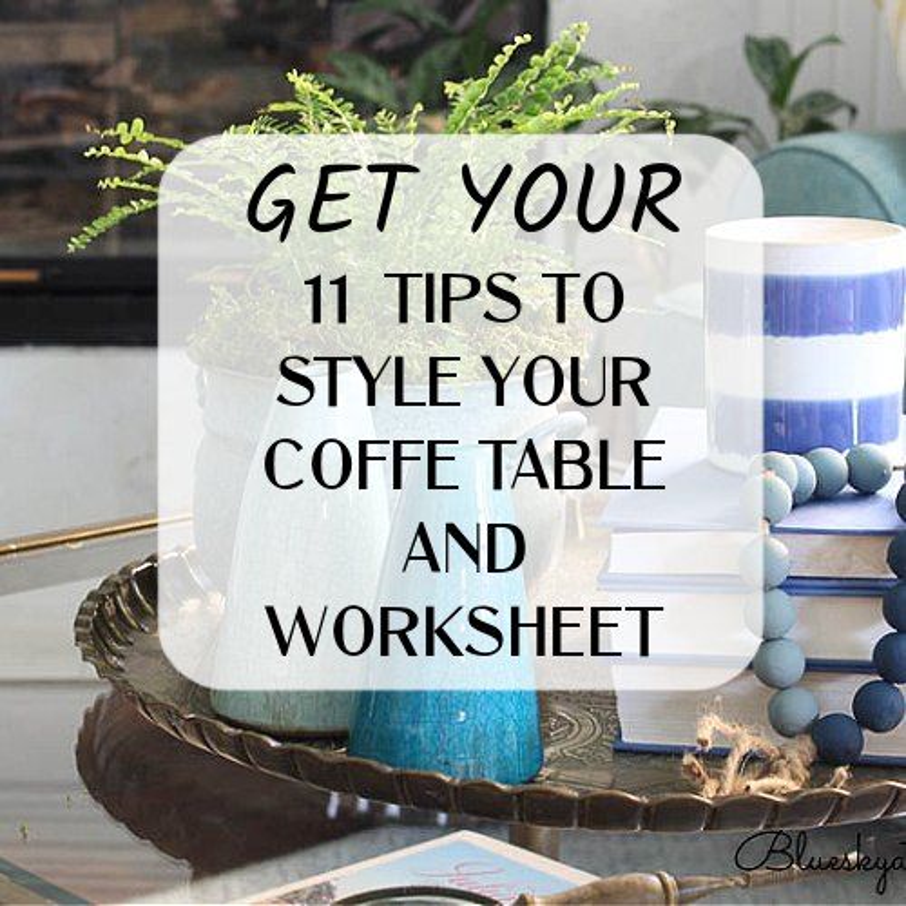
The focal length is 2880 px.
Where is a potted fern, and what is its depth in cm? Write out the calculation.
Location: (276, 328)
Edges: (200, 361), (586, 29)
Size in the image = sqrt((586 - 200)^2 + (361 - 29)^2) = 509 px
True size: about 25.8 cm
Distance = focal length * true size / size in the image = 2880 * 25.8 / 509 = 146.0 cm
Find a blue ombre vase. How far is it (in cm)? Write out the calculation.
Location: (444, 682)
Edges: (452, 776), (459, 450)
Size in the image = sqrt((459 - 452)^2 + (776 - 450)^2) = 326 px
True size: about 14.7 cm
Distance = focal length * true size / size in the image = 2880 * 14.7 / 326 = 129.9 cm
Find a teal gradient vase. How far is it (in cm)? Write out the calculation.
Location: (298, 573)
Edges: (276, 732), (345, 370)
Size in the image = sqrt((345 - 276)^2 + (732 - 370)^2) = 369 px
True size: about 17.4 cm
Distance = focal length * true size / size in the image = 2880 * 17.4 / 369 = 135.8 cm
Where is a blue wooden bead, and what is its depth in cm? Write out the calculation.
Location: (765, 562)
Edges: (754, 587), (774, 539)
Size in the image = sqrt((774 - 754)^2 + (587 - 539)^2) = 52 px
True size: about 2.4 cm
Distance = focal length * true size / size in the image = 2880 * 2.4 / 52 = 132.9 cm
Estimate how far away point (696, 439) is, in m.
1.505
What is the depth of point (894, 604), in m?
1.316
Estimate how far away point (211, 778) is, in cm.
137.5
